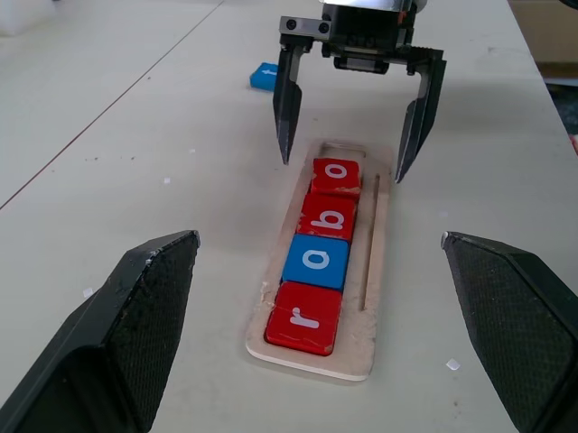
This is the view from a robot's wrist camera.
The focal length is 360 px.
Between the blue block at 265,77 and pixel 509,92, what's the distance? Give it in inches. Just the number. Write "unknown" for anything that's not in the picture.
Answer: 8.8
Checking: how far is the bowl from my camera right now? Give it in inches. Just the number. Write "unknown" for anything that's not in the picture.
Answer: unknown
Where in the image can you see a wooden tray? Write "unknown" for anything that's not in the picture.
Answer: 370,262
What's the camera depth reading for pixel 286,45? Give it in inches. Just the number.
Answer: 8.4
